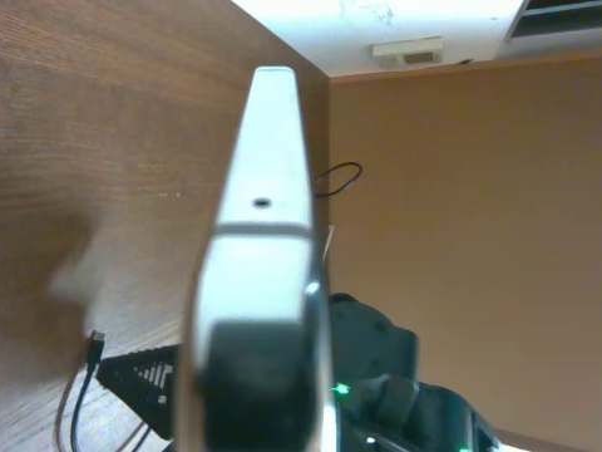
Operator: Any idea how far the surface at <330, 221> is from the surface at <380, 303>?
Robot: about 235 millimetres
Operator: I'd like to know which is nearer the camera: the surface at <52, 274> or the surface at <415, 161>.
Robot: the surface at <52, 274>
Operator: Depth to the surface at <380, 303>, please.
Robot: about 1006 millimetres
